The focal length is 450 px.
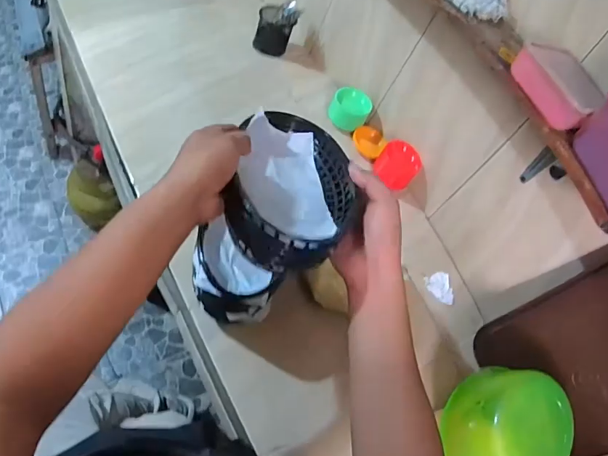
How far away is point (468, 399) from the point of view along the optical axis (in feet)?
1.899

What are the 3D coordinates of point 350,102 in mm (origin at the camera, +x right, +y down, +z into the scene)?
(103, -265, 919)

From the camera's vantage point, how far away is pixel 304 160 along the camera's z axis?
57.3 centimetres

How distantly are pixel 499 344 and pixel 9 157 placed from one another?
1.820m

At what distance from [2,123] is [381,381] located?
193.1 cm

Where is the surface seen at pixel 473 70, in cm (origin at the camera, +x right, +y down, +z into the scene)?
(29.9, -27.2, 70.0)

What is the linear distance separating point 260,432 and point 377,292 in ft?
0.983

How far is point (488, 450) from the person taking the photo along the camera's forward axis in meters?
0.510

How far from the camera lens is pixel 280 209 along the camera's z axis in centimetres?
48.8

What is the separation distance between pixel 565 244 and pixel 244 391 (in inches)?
22.09

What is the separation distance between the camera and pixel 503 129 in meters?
0.699

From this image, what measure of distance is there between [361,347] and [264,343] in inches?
11.99

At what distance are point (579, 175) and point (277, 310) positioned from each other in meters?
0.502

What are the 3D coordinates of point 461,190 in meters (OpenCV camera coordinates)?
(0.302, -0.076, 0.818)

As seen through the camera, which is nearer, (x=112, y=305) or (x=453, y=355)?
(x=112, y=305)

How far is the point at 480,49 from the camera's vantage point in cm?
53.1

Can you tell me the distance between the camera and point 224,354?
2.066ft

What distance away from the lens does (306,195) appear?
52.4cm

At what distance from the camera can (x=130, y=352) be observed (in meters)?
1.343
